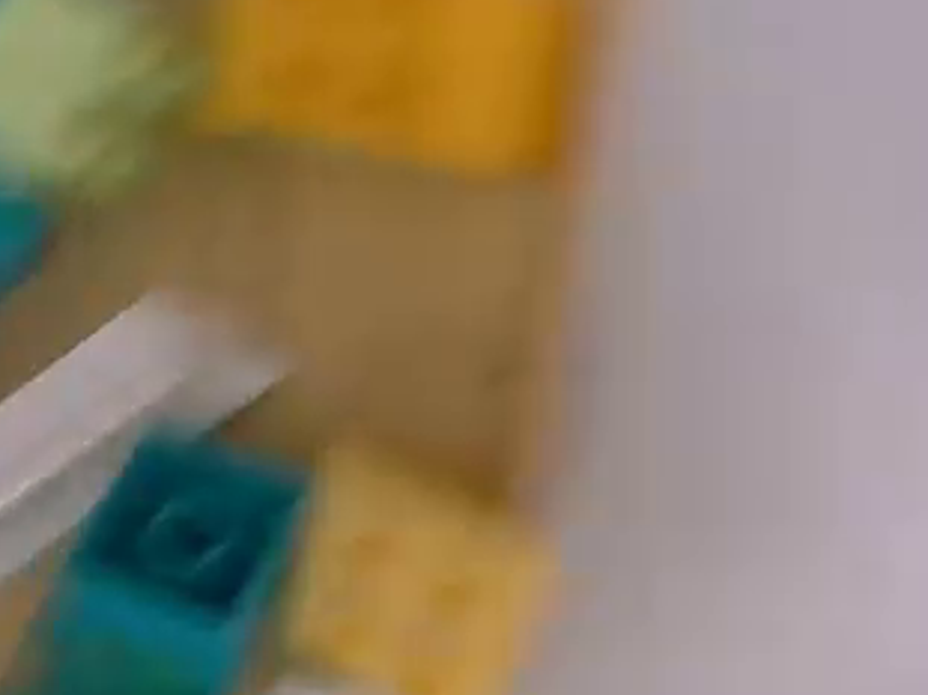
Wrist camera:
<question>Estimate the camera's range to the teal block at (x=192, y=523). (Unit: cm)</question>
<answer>20.4 cm</answer>
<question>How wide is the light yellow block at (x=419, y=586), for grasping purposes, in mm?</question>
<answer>44 mm</answer>
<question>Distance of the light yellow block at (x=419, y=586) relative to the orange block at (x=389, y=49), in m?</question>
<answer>0.088 m</answer>
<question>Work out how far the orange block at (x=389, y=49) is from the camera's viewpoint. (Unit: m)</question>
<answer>0.190 m</answer>
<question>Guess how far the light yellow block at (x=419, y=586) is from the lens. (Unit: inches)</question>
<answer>7.6 in</answer>
